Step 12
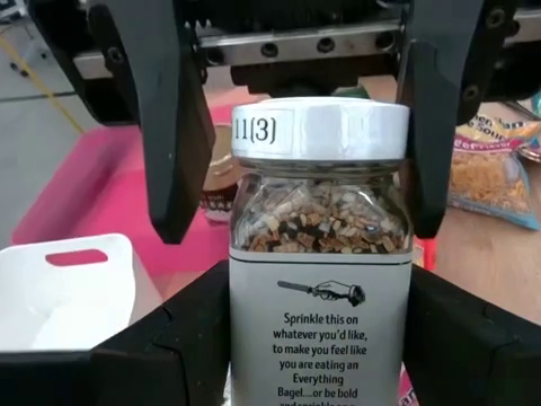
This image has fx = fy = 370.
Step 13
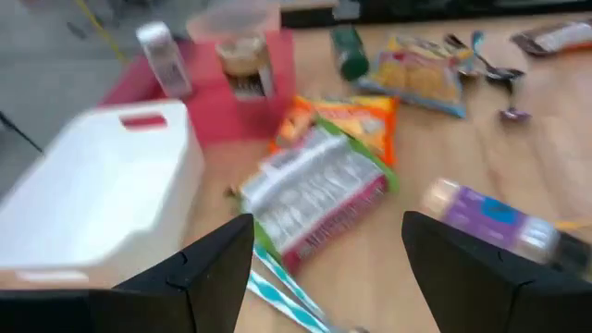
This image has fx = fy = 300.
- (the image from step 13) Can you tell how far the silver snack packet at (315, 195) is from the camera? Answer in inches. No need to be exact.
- approximately 10 inches
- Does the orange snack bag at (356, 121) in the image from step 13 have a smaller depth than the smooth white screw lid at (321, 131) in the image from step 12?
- no
